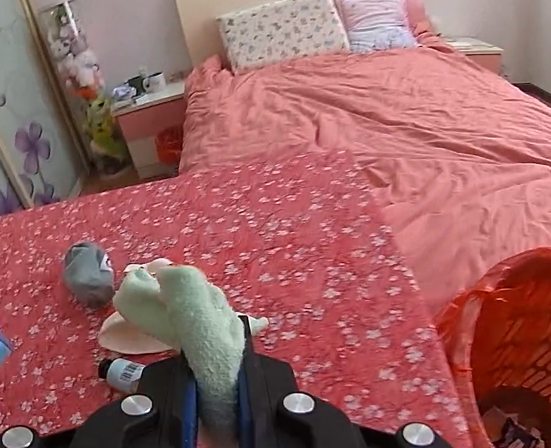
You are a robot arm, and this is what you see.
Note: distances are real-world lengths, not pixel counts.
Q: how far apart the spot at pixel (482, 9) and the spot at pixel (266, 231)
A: 265.8 cm
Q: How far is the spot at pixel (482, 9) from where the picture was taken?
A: That's 206.4 cm.
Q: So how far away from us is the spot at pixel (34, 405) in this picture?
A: Around 24.1 cm.
